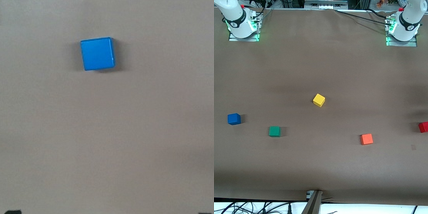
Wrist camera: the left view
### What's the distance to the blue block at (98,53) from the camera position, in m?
0.488

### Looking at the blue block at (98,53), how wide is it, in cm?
5.4

